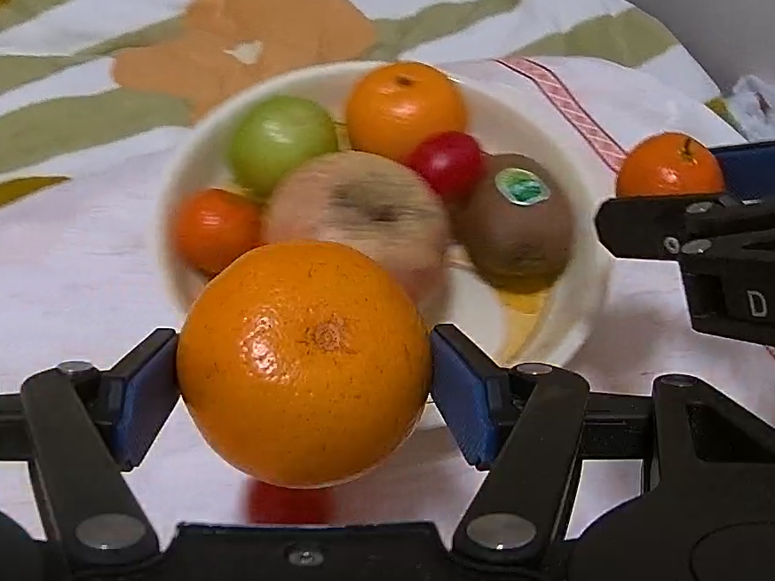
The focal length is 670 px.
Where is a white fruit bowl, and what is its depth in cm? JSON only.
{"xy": [190, 153], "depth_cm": 31.2}
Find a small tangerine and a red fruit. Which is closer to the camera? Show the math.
Small tangerine: at (217, 228), depth: about 27.7 cm
Red fruit: at (288, 503), depth: about 22.3 cm
Compare the depths: 22.3 < 27.7
Closer to the camera: red fruit
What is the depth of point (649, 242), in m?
0.17
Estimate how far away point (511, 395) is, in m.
0.11
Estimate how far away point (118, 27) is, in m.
0.75
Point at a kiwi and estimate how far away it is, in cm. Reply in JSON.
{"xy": [518, 223], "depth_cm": 26.8}
